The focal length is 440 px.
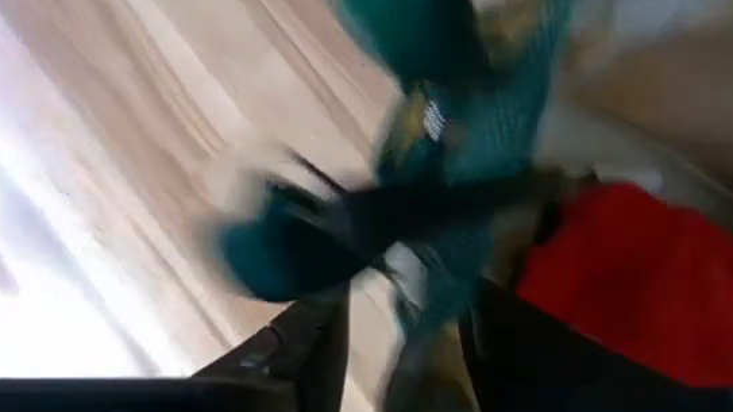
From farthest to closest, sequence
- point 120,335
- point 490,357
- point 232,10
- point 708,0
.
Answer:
point 120,335, point 232,10, point 708,0, point 490,357

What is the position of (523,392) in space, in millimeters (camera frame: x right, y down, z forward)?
(27, 32, 73)

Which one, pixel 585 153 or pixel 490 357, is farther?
pixel 585 153

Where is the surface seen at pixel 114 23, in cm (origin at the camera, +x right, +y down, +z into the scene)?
(-13.6, -9.8, 23.7)

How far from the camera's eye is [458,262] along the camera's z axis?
91 millimetres

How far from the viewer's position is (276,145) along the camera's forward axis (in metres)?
0.224

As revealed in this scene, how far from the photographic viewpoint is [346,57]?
0.214 metres

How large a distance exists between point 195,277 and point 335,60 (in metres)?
0.137

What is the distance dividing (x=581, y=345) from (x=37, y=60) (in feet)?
0.991

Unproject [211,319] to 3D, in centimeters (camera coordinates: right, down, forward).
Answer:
(-8.5, 6.2, 23.7)

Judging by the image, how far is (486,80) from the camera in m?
0.089

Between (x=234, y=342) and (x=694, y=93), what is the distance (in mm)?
249

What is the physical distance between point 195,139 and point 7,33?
13.1 centimetres

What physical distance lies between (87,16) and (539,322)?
10.80 inches

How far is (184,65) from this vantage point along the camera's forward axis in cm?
23.1

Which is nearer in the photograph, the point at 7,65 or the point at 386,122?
the point at 386,122

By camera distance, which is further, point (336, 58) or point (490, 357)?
point (336, 58)

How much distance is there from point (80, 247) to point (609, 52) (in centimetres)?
29.2

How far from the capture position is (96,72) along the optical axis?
0.791ft

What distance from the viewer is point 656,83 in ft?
0.620

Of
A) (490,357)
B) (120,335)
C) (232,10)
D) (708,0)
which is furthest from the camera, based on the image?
(120,335)

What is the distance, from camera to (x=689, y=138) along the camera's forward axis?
18.8 cm

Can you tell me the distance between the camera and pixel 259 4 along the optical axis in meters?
0.221
